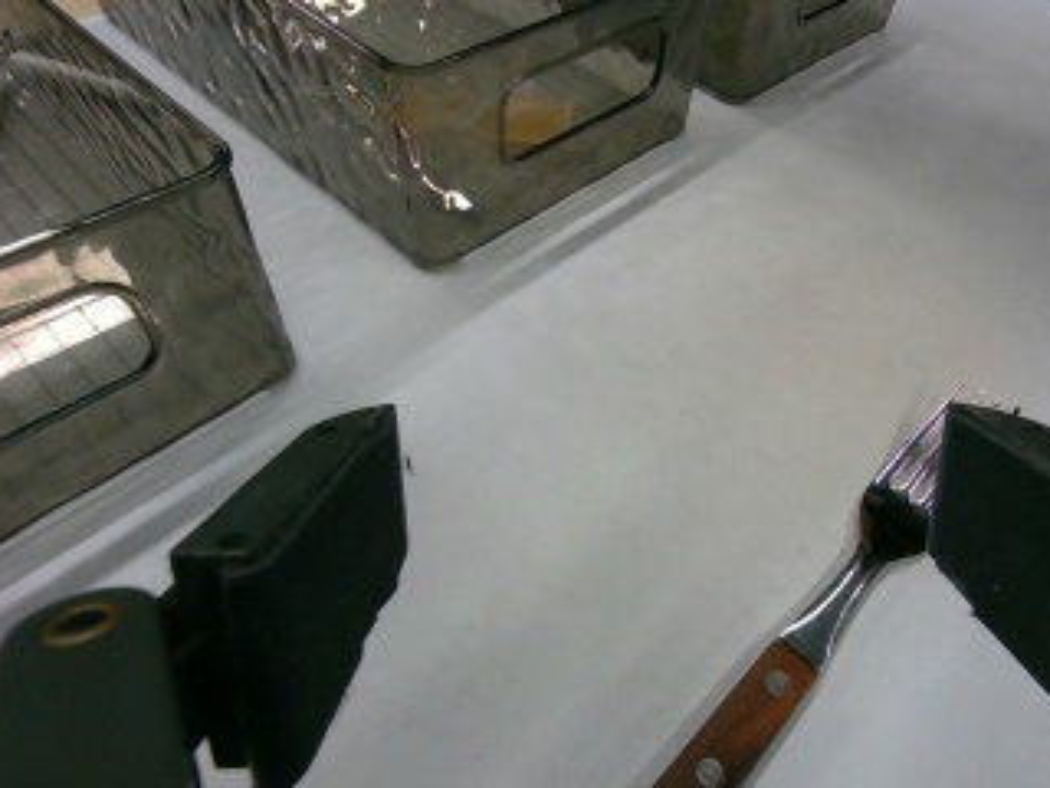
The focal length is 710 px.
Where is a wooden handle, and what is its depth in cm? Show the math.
Location: (746, 727)
Opposite edges: (715, 709), (766, 750)
Apparent size = sqrt((766 - 715)**2 + (750 - 709)**2) = 65 px
Actual size ~ 1.4 cm
Depth = focal length * actual size / apparent size = 710 * 1.4 / 65 = 15.3 cm
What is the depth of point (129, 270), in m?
0.16
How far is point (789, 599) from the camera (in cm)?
19.3
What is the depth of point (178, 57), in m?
0.30
